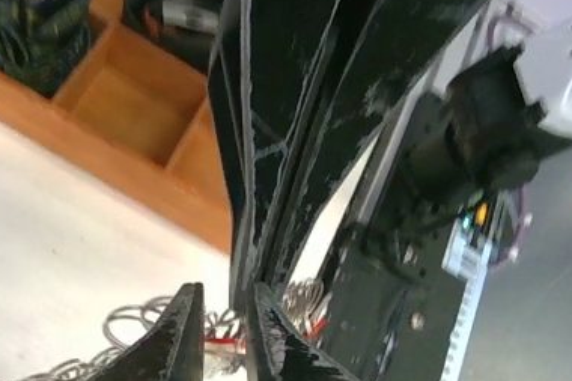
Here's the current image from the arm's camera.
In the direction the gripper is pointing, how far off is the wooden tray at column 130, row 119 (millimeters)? 258 mm
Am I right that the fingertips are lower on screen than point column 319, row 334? no
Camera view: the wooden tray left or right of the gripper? left
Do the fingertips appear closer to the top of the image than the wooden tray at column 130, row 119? no
